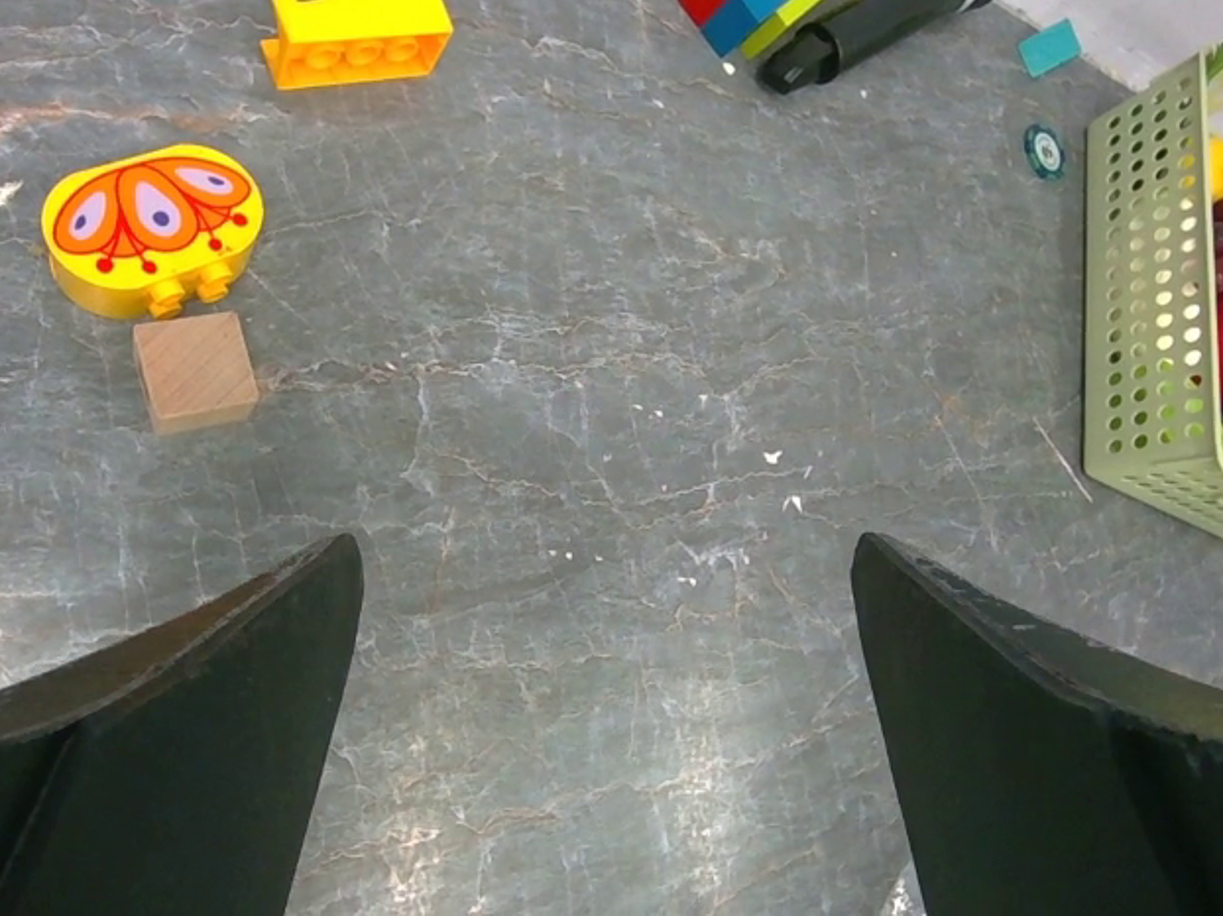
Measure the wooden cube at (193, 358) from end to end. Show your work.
Physical size ~ 3.4 cm
Opposite edges: (185, 316), (207, 424)
Size in pixels = sqrt((207 - 185)**2 + (424 - 316)**2) = 110 px
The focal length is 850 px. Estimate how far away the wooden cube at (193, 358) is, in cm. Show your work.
Distance from the camera = focal length * physical size / size in pixels = 850 * 3.4 / 110 = 26.3 cm
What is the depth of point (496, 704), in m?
0.320
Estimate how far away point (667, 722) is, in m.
0.355
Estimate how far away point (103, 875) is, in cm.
7.5
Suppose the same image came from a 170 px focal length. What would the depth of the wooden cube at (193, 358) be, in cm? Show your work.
Distance from the camera = focal length * physical size / size in pixels = 170 * 3.4 / 110 = 5.3 cm
